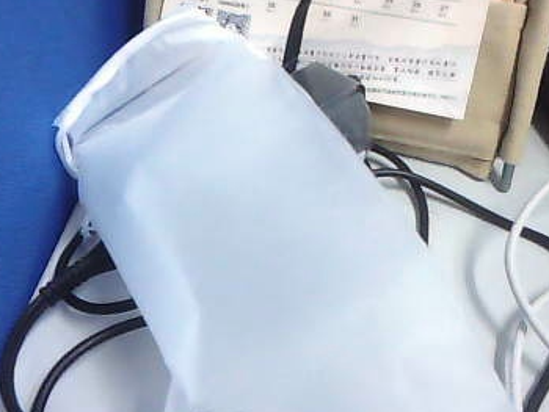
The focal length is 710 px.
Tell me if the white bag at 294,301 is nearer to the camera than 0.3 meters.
Yes.
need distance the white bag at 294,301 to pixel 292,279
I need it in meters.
0.008 meters.
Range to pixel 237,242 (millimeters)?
236 millimeters.
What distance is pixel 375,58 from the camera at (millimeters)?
326 millimeters.
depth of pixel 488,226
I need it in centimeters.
30.9 centimeters.
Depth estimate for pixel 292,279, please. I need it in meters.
0.225 meters.
